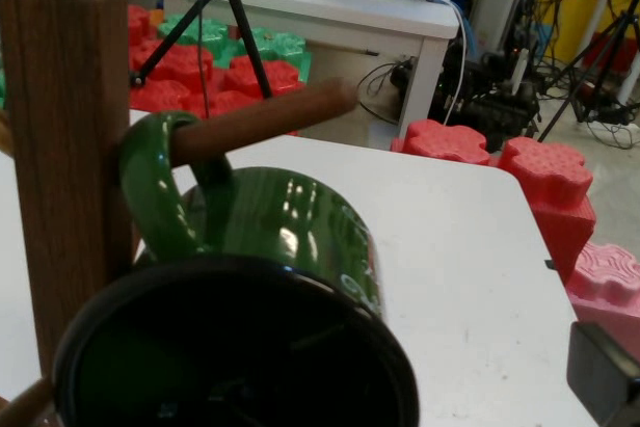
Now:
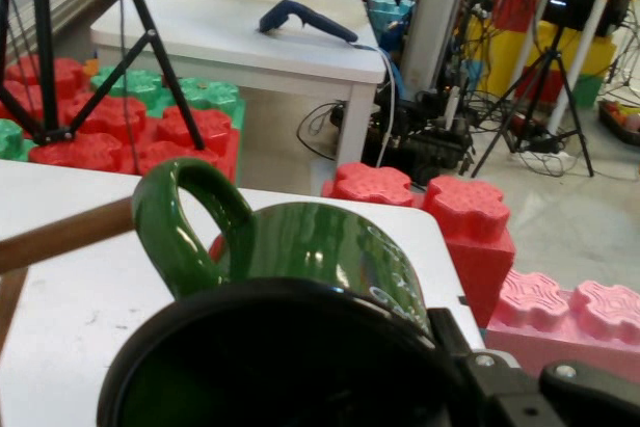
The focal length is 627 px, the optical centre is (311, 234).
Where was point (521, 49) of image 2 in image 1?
[591, 14]
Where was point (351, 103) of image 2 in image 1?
[420, 60]
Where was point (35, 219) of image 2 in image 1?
hidden
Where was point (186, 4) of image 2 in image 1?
out of view
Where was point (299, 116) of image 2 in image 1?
[358, 76]
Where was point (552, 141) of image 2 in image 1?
[621, 112]
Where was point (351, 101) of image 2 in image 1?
[420, 57]
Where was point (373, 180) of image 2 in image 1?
[447, 138]
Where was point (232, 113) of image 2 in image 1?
[299, 66]
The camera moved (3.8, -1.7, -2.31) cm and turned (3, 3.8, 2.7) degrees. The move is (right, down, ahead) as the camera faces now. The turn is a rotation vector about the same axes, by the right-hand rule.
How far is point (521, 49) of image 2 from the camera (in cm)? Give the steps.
Match in image 1: (591, 14)
Lens distortion: small
Corrected for the turn = (591, 14) rotated by (-3, -3.8, -2.7) degrees = (529, 44)
Shift in x = 529 - 521 = 8 px, too small to triangulate
Depth ≈ 312.5 cm
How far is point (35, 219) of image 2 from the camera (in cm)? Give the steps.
Match in image 1: hidden, so can't triangulate
Depth ≈ 69.8 cm
